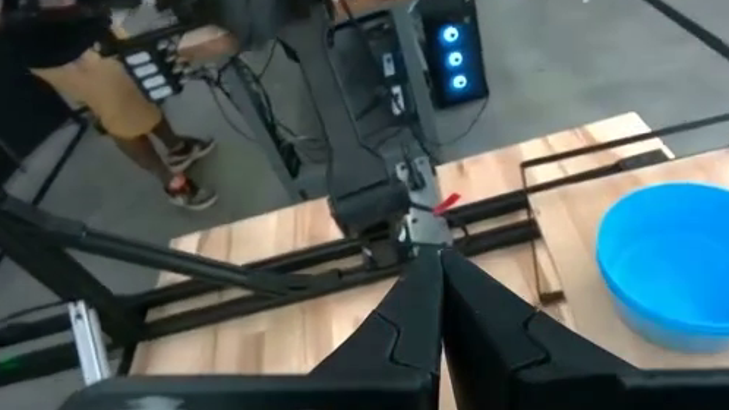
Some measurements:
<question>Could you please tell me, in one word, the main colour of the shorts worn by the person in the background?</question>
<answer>Tan</answer>
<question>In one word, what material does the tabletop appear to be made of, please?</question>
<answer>Wood</answer>
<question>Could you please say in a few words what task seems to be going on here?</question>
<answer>Operating a robot arm at a workstation</answer>
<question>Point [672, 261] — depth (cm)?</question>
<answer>Estimated at 33 centimetres.</answer>
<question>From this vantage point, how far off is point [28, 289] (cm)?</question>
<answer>About 228 centimetres from the camera.</answer>
